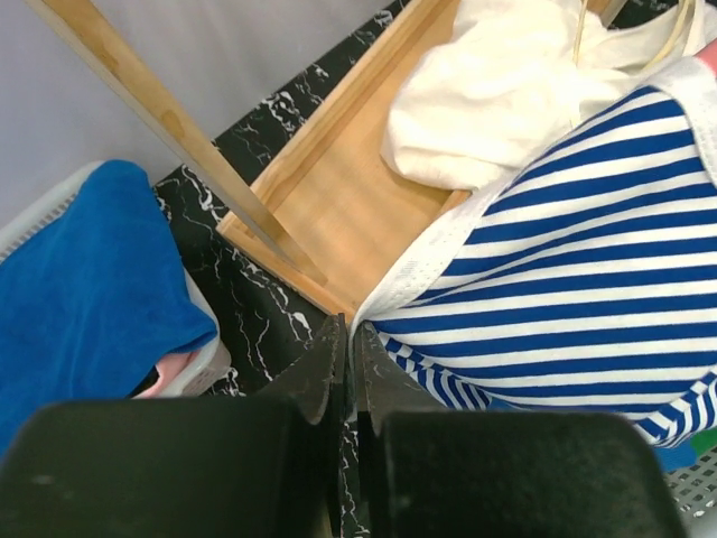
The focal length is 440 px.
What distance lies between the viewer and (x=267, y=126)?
0.644m

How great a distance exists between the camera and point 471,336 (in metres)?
0.160

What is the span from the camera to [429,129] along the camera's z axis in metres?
0.474

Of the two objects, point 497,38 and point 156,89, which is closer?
point 156,89

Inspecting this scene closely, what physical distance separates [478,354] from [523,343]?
0.057ft

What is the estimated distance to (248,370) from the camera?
49.1 cm

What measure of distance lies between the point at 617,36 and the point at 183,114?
0.481 m

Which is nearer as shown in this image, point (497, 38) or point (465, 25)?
point (497, 38)

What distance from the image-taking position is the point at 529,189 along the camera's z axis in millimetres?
150

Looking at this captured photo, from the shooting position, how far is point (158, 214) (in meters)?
0.470

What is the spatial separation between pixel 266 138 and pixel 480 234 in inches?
21.56

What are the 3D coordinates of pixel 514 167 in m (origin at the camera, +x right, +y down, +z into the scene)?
(0.159, -0.109, 0.448)

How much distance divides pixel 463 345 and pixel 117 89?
10.03 inches

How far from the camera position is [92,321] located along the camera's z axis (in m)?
0.401

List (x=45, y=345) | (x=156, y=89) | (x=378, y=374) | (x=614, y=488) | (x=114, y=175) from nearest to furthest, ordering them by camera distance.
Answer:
(x=614, y=488) → (x=378, y=374) → (x=156, y=89) → (x=45, y=345) → (x=114, y=175)

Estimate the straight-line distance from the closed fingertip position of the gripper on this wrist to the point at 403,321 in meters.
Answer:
0.019

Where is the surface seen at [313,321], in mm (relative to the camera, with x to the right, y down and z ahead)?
(-53, 54, 495)

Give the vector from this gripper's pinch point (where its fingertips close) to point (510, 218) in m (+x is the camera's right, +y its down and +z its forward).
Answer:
(0.053, -0.038, 0.000)

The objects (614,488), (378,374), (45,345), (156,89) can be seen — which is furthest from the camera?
(45,345)

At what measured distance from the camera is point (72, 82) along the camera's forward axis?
1.630 ft

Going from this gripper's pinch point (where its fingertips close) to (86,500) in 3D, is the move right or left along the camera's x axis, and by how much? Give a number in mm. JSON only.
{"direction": "left", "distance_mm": 17}

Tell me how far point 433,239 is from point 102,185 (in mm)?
475

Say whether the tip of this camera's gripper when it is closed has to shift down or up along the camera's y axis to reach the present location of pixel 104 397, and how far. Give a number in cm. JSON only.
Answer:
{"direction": "down", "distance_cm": 9.1}

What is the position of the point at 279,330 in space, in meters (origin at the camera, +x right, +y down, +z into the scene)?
(-0.092, 0.065, 0.501)

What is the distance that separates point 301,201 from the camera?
561 mm

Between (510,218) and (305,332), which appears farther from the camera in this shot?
(305,332)

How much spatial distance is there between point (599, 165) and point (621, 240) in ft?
0.099
